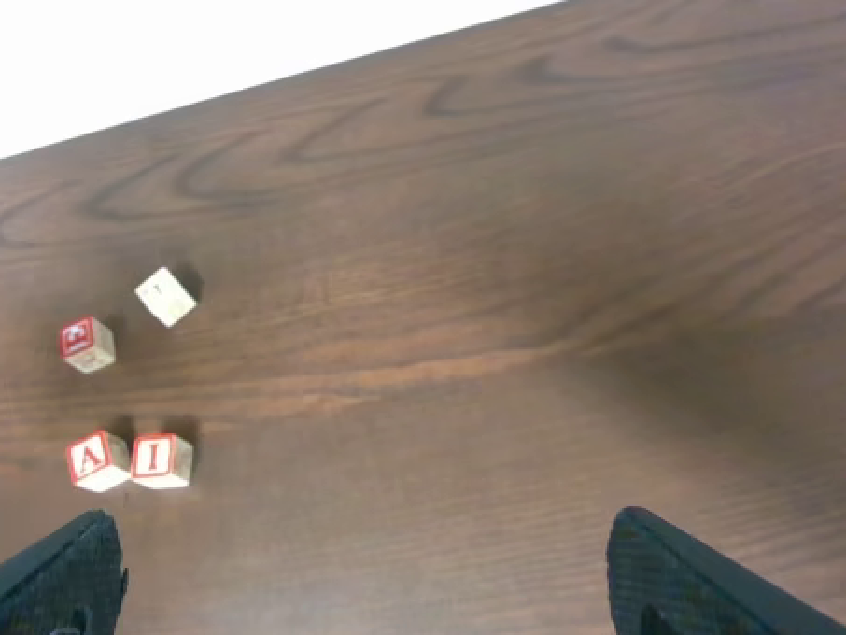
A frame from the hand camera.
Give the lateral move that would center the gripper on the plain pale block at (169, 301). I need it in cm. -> left: 15
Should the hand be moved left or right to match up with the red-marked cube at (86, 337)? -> left
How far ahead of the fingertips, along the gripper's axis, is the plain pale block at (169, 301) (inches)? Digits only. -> 15
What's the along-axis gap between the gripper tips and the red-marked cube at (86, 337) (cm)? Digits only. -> 36
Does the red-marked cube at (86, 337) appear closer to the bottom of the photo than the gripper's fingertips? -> no
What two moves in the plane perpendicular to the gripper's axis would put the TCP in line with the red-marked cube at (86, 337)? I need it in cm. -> left: 21; down: 13
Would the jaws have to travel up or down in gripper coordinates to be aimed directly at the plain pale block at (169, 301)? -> down
